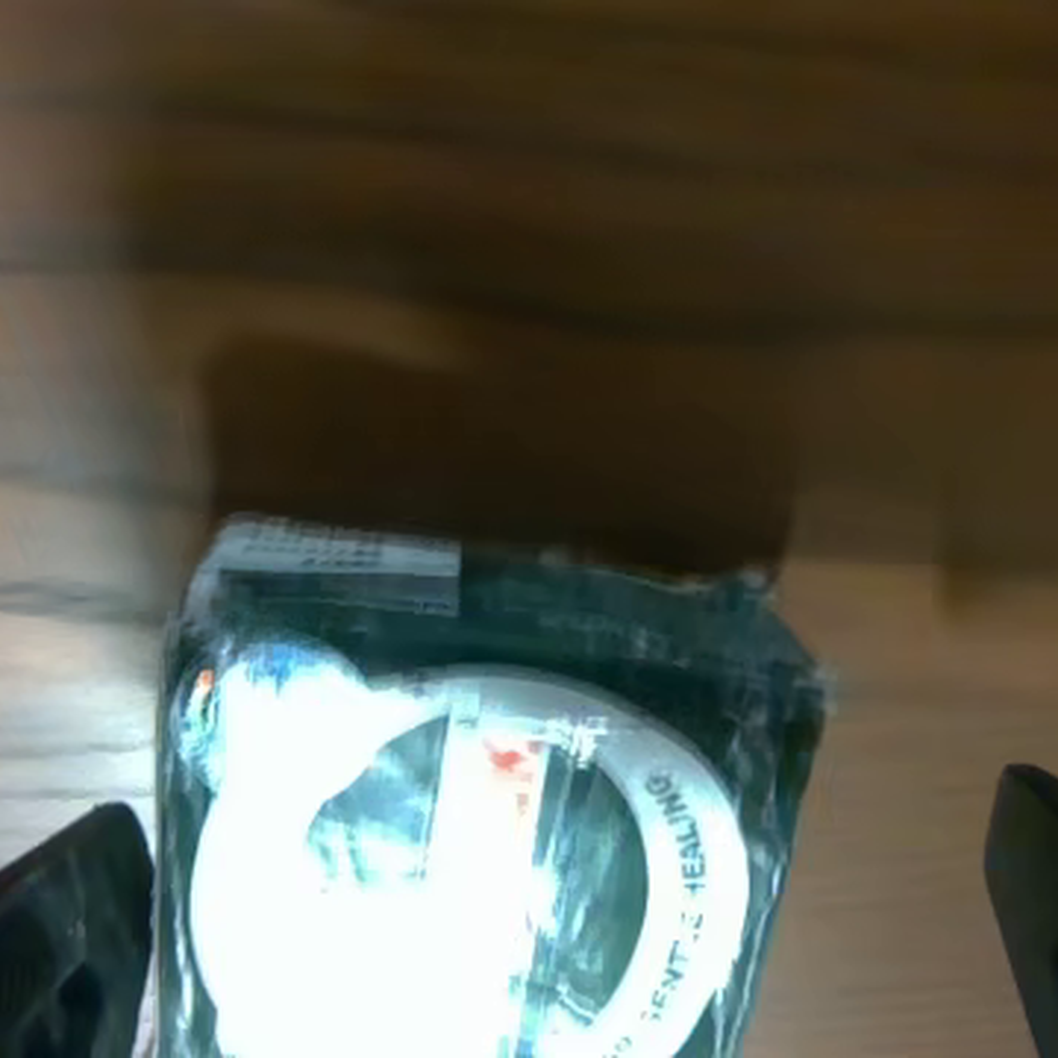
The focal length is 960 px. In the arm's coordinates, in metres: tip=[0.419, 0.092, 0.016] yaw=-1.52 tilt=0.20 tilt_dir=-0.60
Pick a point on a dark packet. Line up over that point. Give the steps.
Dark packet: pixel (495, 768)
Where the gripper would land: (545, 875)
Offset right in the picture: about -0.005 m
Offset up in the picture: about 0.018 m
Picture right, in the arm's axes = (cos(yaw), sin(yaw)) = (cos(-1.52), sin(-1.52)) = (0.051, -0.999)
Picture up, in the arm's axes = (-sin(yaw), cos(yaw)) = (0.999, 0.051)
Move = offset right * picture right + offset up * picture up = -0.005 * (0.051, -0.999) + 0.018 * (0.999, 0.051) = (0.018, 0.006) m
Goal = tip + move = (0.419, 0.092) + (0.018, 0.006) = (0.437, 0.098) m
Length of the move = sqrt(0.018^2 + 0.006^2) = 0.019 m
Lined up before the move (within 0.02 m)? 0.019 < 0.02, so yes
